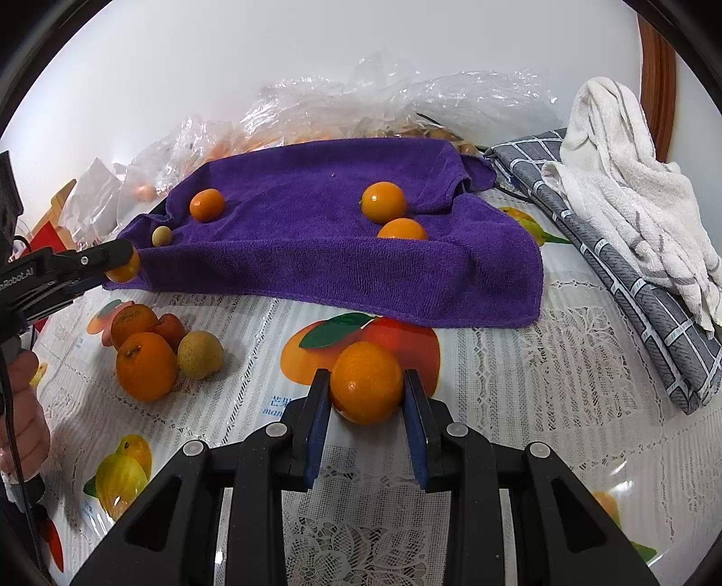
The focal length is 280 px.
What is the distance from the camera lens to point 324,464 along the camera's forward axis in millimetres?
107

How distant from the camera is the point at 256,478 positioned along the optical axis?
0.054 m

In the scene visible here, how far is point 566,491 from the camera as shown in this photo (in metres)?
0.044

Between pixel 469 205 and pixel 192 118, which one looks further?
pixel 192 118

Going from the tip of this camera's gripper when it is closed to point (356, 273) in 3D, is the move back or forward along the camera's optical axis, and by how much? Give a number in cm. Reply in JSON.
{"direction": "forward", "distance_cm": 2.0}

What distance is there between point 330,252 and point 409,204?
10.9cm

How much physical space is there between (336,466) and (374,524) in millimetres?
31

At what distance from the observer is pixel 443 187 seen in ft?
0.660

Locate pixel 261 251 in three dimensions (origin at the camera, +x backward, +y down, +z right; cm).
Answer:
(-15.3, -3.2, -6.2)

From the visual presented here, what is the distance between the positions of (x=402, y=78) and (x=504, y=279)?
0.307m

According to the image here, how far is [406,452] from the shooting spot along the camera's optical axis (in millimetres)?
107

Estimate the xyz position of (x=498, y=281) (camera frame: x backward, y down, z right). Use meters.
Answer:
(-0.136, -0.013, 0.070)

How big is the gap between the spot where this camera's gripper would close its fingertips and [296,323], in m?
0.058

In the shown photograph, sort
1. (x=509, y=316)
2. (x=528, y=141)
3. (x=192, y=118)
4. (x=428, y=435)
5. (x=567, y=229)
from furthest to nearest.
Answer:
(x=192, y=118) > (x=528, y=141) > (x=567, y=229) > (x=509, y=316) > (x=428, y=435)

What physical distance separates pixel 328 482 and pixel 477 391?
3.15 inches

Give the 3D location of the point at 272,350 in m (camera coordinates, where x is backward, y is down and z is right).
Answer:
(-0.148, 0.024, -0.053)

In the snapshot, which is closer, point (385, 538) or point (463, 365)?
point (385, 538)

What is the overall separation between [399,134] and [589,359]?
316 millimetres

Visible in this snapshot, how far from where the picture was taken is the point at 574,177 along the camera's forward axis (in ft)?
0.544

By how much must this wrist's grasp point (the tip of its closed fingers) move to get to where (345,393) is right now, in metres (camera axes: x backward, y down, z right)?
(0.029, -0.004, -0.009)

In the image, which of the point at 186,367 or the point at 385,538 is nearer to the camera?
the point at 385,538

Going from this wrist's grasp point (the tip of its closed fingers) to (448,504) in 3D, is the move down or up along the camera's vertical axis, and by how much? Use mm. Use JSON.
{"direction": "down", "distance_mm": 45}

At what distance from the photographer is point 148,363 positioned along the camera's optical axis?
113mm

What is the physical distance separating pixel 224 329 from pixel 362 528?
138 millimetres

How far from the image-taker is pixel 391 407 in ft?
0.337

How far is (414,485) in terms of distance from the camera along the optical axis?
9.7cm

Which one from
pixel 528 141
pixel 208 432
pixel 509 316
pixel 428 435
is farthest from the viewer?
pixel 528 141
